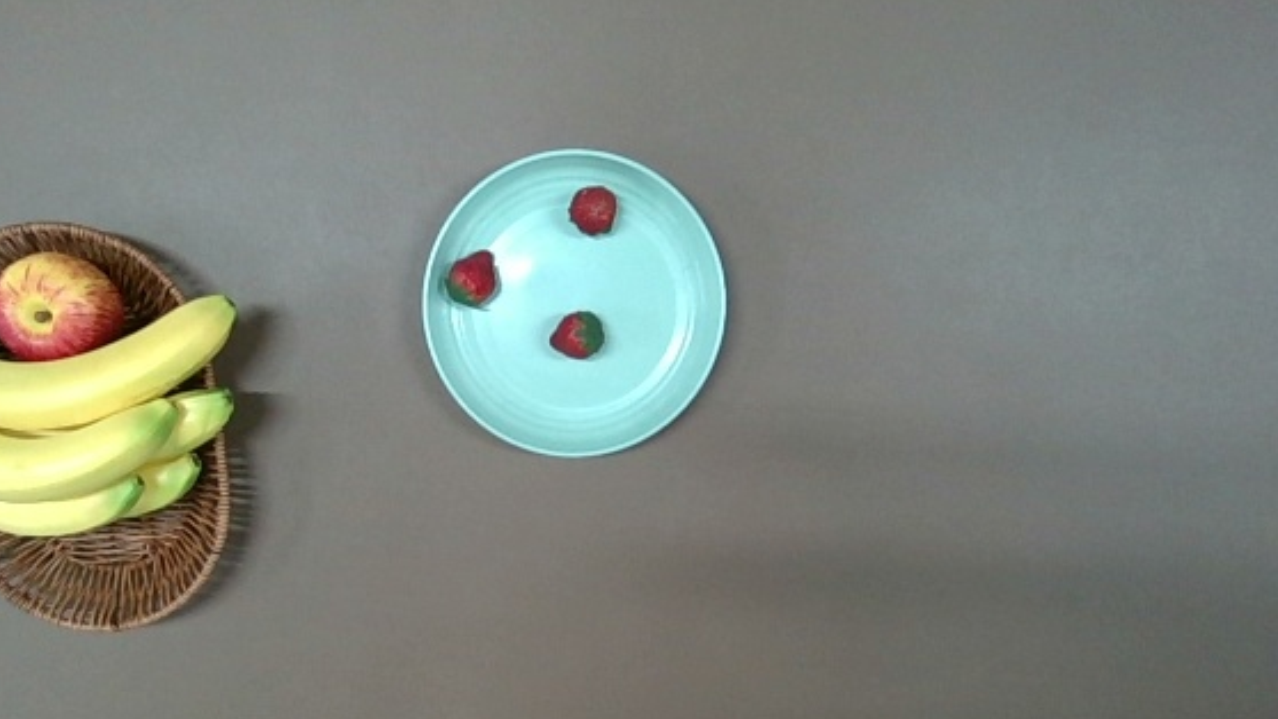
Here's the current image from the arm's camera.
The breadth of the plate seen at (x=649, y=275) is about 19.8 cm.
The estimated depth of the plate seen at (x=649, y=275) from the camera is 59.7 cm.
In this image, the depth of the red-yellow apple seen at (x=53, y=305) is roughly 54.8 cm.
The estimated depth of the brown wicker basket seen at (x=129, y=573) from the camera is 64.4 cm.
